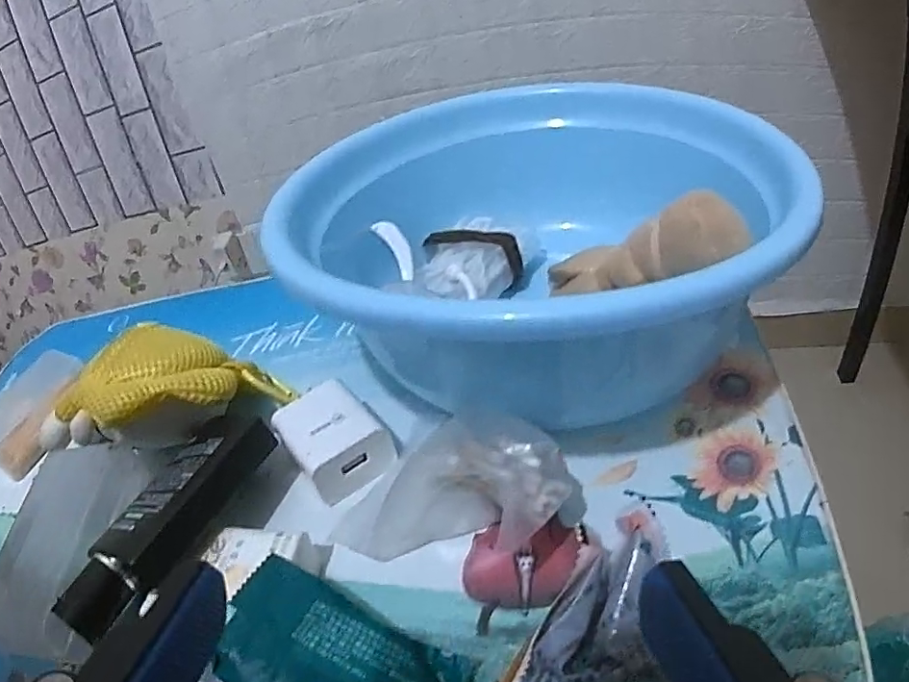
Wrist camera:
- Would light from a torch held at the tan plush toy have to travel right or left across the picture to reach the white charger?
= left
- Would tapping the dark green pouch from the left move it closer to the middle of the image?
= yes
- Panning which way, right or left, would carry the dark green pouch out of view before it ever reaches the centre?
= right
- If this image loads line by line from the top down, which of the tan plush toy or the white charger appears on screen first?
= the tan plush toy
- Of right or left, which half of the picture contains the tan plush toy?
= right
